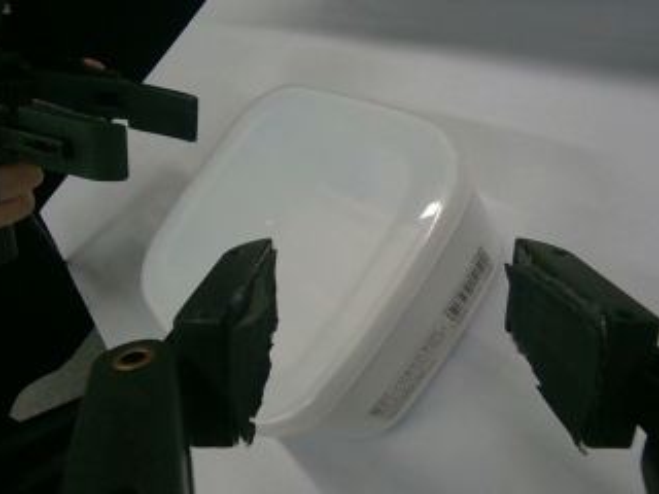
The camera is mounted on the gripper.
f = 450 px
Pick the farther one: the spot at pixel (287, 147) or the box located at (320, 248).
The spot at pixel (287, 147), I'd say.
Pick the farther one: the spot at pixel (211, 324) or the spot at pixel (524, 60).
The spot at pixel (524, 60), I'd say.
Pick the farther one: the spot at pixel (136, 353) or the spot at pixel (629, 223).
The spot at pixel (629, 223), I'd say.
